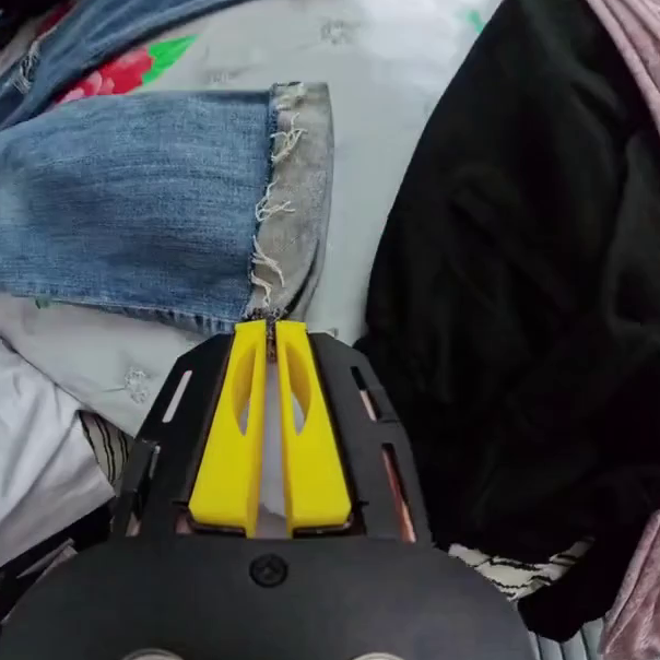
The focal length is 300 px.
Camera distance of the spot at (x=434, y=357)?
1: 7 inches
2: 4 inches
1
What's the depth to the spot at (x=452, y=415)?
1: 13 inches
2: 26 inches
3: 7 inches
3
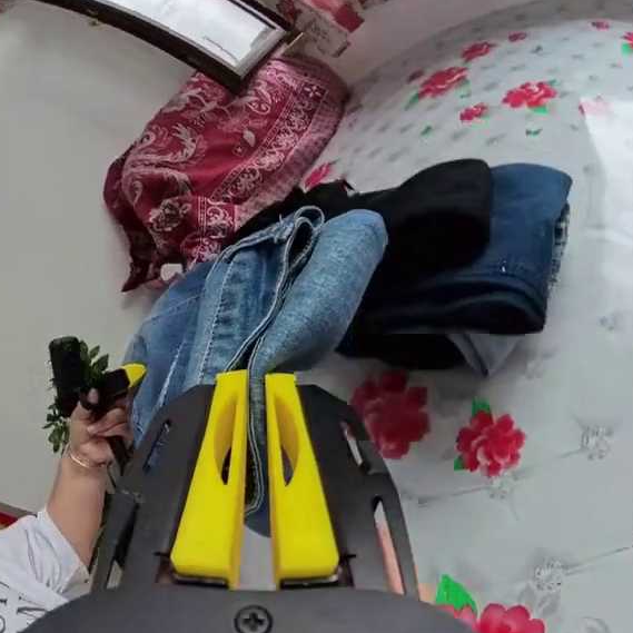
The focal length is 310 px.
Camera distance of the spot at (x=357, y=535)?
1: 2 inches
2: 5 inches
1
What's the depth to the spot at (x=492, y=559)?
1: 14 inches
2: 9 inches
2
